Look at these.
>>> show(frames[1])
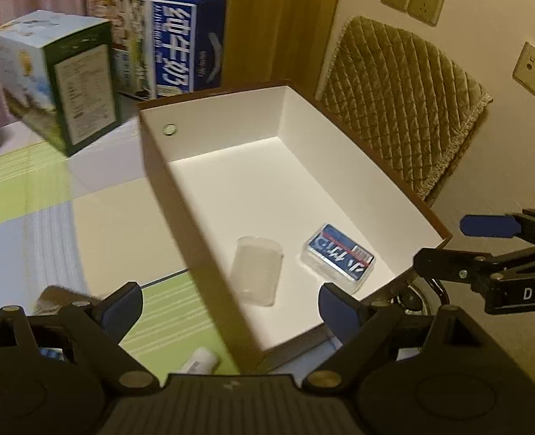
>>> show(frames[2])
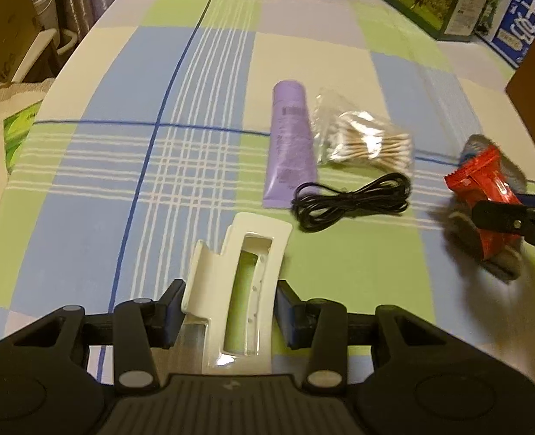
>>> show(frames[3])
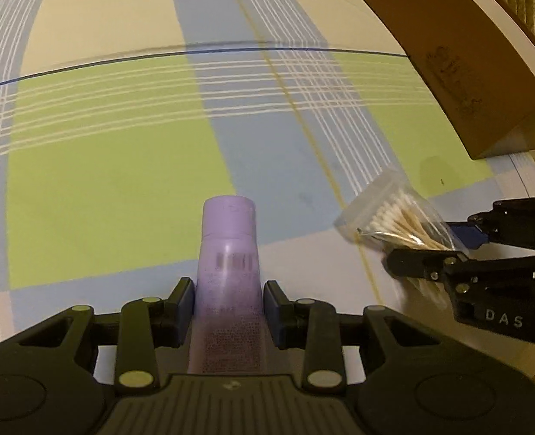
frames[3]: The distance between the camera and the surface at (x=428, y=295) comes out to 199 millimeters.
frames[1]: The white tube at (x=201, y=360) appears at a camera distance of 272 millimeters.
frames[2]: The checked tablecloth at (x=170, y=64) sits 282 millimeters from the camera.
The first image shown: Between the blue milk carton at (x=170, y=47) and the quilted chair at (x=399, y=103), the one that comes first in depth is the blue milk carton.
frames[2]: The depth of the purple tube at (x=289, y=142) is 231 millimeters.
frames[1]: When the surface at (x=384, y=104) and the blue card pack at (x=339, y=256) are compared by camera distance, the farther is the surface at (x=384, y=104).
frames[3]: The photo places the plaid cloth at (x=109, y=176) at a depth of 175 millimeters.
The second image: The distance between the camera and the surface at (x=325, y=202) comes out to 214 millimeters.
